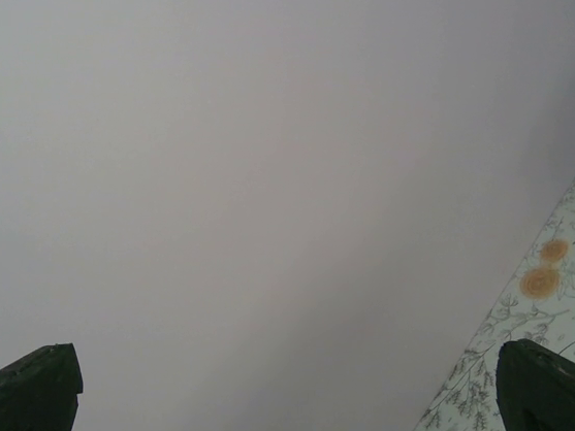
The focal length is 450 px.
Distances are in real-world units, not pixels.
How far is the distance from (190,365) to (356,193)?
0.205m

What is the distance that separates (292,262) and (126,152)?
164 mm

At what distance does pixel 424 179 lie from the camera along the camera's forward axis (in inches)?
17.14

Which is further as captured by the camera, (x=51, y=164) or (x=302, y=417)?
(x=302, y=417)

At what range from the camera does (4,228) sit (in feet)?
0.972

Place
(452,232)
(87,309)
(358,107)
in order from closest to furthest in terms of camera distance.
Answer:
(87,309) → (358,107) → (452,232)

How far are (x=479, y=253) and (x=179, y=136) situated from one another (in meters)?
0.335

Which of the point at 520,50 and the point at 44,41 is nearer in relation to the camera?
the point at 44,41

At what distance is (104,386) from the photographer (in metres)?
0.339

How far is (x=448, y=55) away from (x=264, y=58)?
190 millimetres

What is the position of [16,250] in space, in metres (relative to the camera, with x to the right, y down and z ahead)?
(-0.187, 0.024, 0.301)

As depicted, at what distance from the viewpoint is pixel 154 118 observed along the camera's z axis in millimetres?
325

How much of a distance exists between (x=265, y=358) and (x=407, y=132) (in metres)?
0.243

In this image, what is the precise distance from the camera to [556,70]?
489mm

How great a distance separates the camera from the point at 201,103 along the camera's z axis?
337 mm

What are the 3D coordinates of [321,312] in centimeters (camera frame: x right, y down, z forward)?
(3.1, 8.8, 40.9)

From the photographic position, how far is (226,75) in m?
0.342

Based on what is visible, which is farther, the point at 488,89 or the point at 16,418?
the point at 488,89

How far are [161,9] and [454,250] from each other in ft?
1.159

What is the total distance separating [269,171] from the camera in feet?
1.209

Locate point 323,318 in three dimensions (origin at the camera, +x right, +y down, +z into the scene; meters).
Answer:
(0.033, 0.094, 0.411)

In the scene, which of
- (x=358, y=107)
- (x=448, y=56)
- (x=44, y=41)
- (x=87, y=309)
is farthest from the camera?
(x=448, y=56)

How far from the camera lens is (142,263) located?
13.28 inches
